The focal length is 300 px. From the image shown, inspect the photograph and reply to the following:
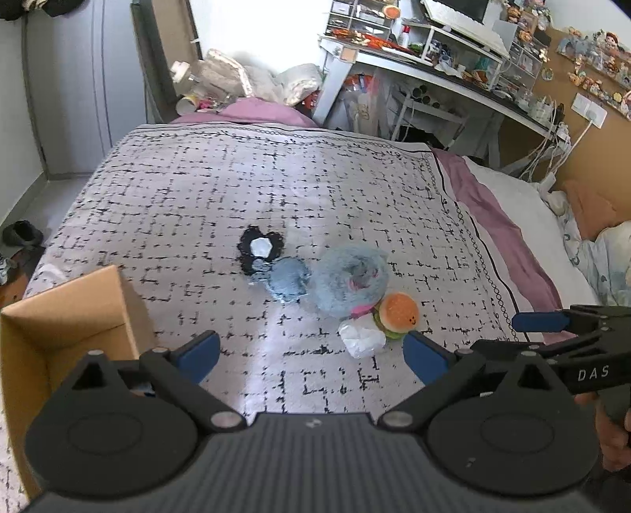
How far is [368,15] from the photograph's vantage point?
71.3 centimetres

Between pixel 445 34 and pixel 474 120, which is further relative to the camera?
pixel 474 120

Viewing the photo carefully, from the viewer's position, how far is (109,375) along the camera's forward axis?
6.6 centimetres

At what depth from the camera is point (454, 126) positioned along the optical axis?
101.1 centimetres

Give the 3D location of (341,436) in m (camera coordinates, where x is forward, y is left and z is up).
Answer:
(0.054, -0.006, -0.036)

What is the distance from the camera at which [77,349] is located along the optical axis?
0.24 metres

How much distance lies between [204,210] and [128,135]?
364mm

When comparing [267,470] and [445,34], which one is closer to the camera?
[267,470]

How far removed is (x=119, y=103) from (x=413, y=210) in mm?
1261

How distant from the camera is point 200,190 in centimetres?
46.3

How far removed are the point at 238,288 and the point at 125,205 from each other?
0.26 metres

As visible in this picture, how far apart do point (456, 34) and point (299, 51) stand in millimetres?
588

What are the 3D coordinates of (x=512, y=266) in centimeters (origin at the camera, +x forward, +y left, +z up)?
(46.9, -38.3, -0.5)

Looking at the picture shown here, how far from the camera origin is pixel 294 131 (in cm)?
64.8

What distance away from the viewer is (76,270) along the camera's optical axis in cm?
30.9

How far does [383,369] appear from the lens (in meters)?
0.30

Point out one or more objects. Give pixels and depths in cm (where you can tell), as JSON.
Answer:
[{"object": "white black-checked blanket", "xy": [256, 189], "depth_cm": 48.7}, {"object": "burger plush", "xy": [396, 314], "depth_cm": 31.6}, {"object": "cardboard box", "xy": [59, 315]}, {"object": "cluttered desk", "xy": [453, 79], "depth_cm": 67.0}, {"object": "pink sheet", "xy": [501, 236], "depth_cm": 51.7}, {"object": "small blue plush", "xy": [287, 278], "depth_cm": 34.3}]

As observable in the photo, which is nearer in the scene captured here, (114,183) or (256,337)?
(256,337)
